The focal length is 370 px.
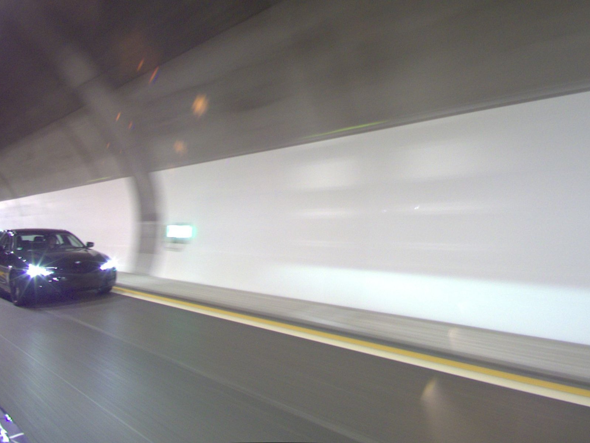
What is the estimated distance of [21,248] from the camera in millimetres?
8985

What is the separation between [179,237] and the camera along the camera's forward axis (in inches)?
392

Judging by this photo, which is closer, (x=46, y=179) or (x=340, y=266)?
(x=340, y=266)

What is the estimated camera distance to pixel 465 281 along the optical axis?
5500 millimetres

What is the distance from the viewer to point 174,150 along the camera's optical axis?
31.3 feet

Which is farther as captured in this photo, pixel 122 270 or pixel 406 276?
pixel 122 270

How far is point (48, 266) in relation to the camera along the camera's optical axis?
8.24 metres

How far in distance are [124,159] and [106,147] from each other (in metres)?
0.88

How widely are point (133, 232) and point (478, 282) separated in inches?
399

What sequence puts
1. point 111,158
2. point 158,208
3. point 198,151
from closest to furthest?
point 198,151 → point 158,208 → point 111,158

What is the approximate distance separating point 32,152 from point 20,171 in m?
2.98

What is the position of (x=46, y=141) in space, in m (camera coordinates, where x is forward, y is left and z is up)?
(13.33, 9.28, 2.90)

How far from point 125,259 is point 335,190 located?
319 inches

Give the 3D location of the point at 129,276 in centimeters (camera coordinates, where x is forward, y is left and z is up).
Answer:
(1080, 496, -160)

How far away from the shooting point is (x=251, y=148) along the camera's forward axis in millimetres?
8024

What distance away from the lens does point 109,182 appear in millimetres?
12274

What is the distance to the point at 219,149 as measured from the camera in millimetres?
8579

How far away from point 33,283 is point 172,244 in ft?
11.1

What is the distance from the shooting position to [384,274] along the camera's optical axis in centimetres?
627

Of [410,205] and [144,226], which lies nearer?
[410,205]

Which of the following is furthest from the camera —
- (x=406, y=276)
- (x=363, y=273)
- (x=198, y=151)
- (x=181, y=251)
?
(x=181, y=251)

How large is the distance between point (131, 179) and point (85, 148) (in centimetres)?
235

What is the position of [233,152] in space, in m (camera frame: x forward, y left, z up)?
(8.34, 1.41, 1.53)
